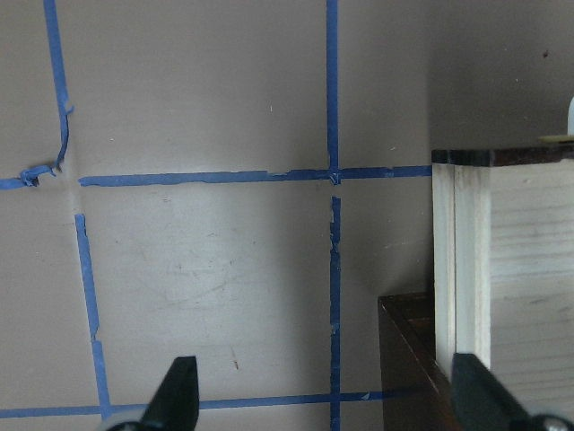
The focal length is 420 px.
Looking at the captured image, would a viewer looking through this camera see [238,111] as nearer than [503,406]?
No

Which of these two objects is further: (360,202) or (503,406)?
(360,202)

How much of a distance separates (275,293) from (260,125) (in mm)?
164

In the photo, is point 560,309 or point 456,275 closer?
point 456,275

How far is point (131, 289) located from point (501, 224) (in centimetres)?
33.4

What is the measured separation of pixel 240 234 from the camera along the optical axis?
40.5cm

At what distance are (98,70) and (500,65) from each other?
1.182 ft

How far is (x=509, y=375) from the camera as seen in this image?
30.6cm

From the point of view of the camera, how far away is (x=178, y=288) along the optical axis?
41.4cm

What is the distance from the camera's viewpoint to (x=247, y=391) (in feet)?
1.441

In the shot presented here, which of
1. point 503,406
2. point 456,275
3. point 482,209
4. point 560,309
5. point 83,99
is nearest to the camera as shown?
point 503,406

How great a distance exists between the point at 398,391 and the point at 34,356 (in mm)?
359

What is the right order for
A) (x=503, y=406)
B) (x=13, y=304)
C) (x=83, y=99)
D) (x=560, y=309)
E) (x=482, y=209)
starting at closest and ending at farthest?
(x=503, y=406) → (x=482, y=209) → (x=560, y=309) → (x=83, y=99) → (x=13, y=304)

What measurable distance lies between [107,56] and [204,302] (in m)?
0.243

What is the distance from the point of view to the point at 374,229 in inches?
16.10

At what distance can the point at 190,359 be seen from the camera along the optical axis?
134 millimetres

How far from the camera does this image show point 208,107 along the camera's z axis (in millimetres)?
379

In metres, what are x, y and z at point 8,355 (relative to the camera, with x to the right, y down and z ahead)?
(-0.289, 0.141, 0.422)

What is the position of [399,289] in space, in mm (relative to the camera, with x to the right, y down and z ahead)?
(106, 75, 423)

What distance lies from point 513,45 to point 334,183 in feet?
0.665

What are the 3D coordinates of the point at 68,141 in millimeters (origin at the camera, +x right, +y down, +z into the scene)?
(-205, -67, 381)

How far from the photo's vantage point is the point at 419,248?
16.32 inches

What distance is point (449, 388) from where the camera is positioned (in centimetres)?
27.0
